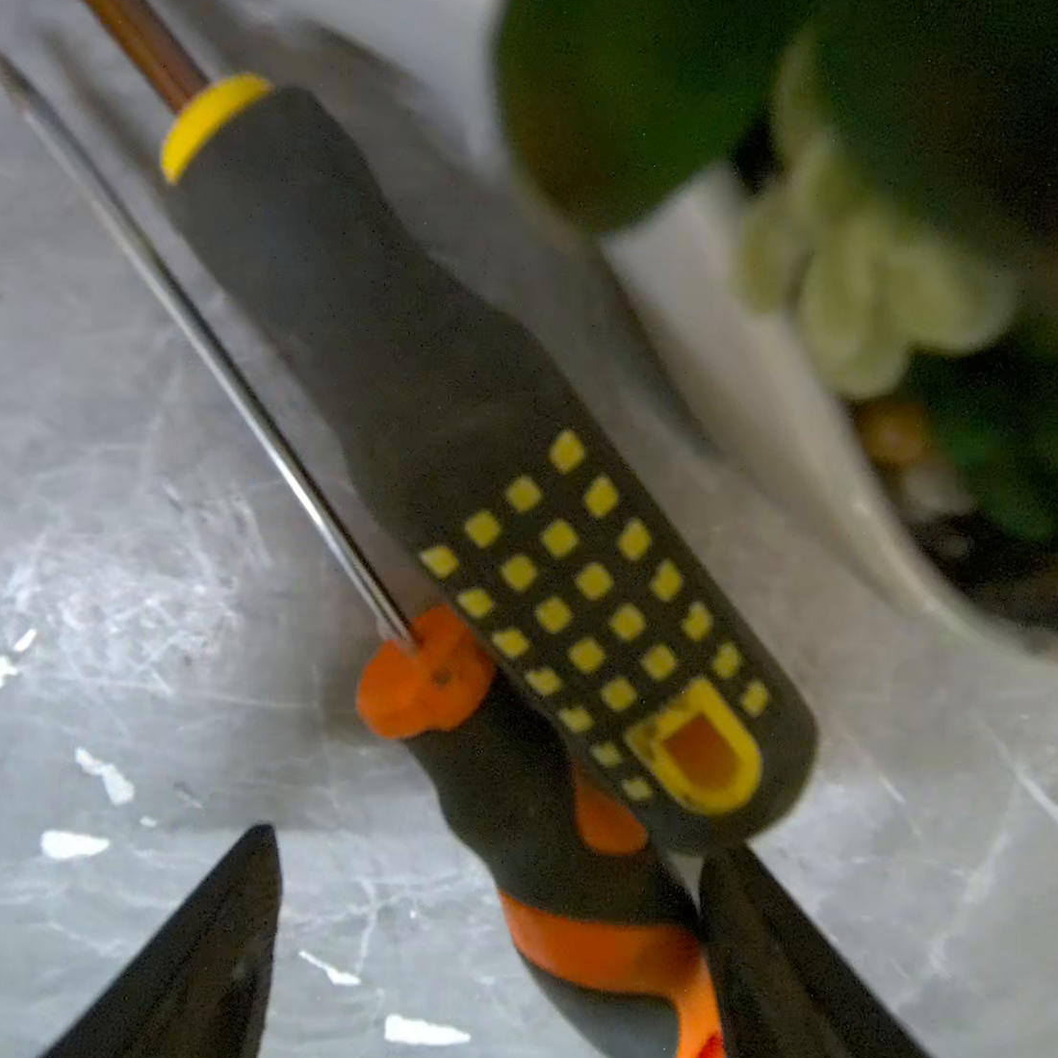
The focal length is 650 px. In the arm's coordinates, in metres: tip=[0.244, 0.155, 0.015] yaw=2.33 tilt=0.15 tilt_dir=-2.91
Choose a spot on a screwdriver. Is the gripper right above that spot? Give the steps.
Screwdriver: at (599, 909)
Where the gripper would land: (470, 855)
Gap right in the picture ≈ 0.016 m
Gap up in the picture ≈ 0.003 m
Picture right, in the arm's axes = (cos(yaw), sin(yaw)) = (cos(2.33), sin(2.33)) = (-0.688, 0.725)
Picture up, in the arm's axes = (-sin(yaw), cos(yaw)) = (-0.725, -0.688)
Move = gap right × picture right + gap up × picture up = 0.016 × (-0.688, 0.725) + 0.003 × (-0.725, -0.688) = (-0.013, 0.010) m
Goal = tip + move = (0.244, 0.155) + (-0.013, 0.010) = (0.231, 0.165) m
Length of the move = √((-0.013)² + 0.010²) = 0.016 m
Lined up (within 0.02 m)? 0.016 < 0.02, so yes
